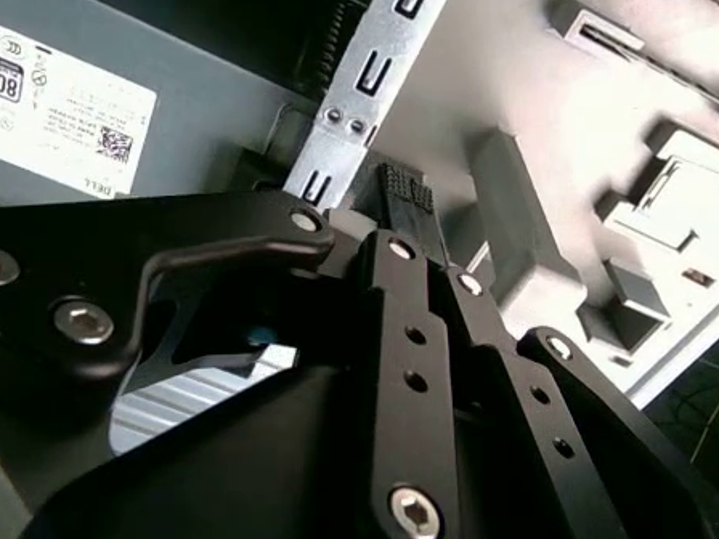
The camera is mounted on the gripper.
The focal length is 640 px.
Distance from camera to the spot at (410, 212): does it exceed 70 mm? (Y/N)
Y
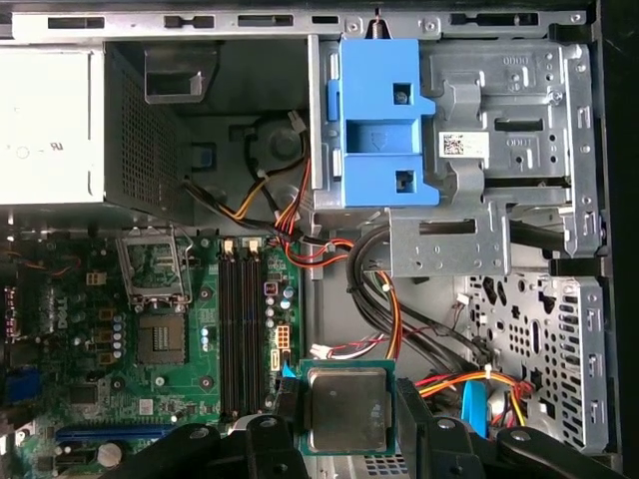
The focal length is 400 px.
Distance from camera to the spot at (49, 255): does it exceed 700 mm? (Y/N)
N
